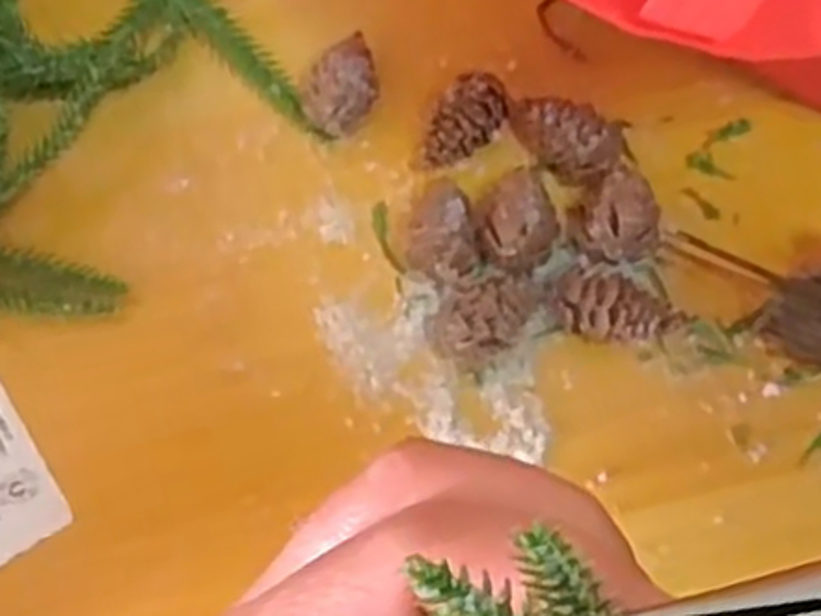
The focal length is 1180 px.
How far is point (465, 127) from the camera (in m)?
0.371
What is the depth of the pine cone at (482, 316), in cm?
36.3
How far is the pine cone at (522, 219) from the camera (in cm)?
36.8
